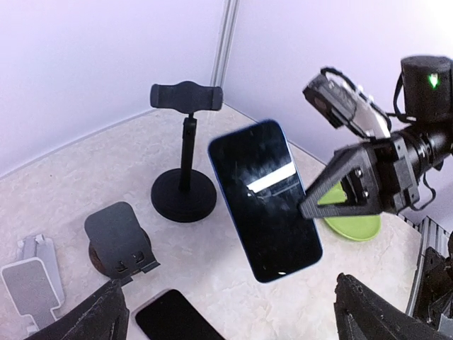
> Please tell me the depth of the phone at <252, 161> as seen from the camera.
Around 8.6 in.
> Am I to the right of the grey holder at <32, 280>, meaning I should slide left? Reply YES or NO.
YES.
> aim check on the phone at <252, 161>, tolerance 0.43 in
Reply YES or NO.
NO.
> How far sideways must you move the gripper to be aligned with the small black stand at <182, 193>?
Left 2.9 in.
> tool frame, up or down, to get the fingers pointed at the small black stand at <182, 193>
Down.
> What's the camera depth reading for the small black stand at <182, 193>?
Around 16.1 in.
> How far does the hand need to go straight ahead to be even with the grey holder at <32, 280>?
Around 2.8 in.
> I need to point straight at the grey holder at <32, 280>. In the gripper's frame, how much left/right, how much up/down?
Left 9.0 in and down 4.7 in.
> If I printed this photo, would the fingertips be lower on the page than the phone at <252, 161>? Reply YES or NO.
YES.
